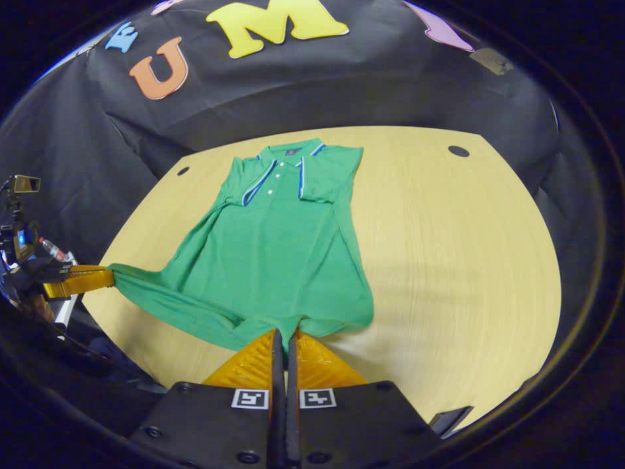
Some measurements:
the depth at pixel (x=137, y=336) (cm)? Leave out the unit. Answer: 25.0
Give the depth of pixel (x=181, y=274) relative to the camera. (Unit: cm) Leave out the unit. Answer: 30.1
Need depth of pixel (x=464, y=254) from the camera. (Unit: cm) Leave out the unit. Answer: 23.3
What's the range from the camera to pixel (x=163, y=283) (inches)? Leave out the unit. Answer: 11.4
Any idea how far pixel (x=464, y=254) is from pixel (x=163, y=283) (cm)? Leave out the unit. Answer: 47.5
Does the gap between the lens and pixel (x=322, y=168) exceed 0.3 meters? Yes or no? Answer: Yes
